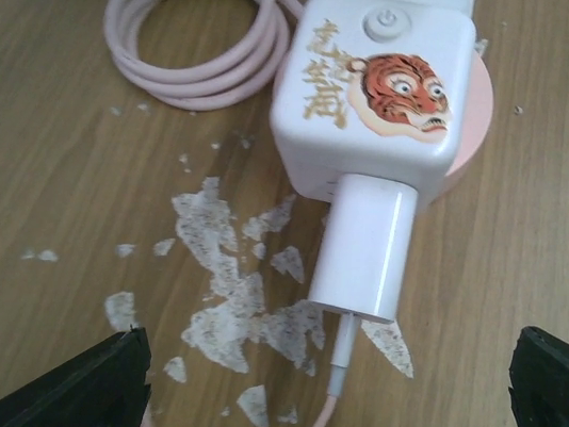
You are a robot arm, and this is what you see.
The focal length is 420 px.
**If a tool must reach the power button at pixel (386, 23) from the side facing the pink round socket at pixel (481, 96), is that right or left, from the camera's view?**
right

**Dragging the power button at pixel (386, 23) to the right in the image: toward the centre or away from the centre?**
away from the centre

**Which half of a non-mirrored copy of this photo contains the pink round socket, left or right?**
right

